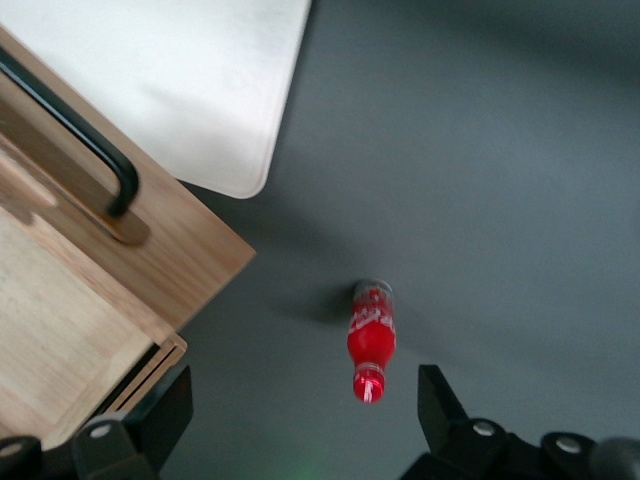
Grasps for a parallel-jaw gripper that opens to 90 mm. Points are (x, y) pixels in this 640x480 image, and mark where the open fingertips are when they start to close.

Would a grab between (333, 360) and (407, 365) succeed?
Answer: Yes

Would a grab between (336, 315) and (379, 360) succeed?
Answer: No

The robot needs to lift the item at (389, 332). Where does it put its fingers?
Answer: [[343, 362], [396, 366]]

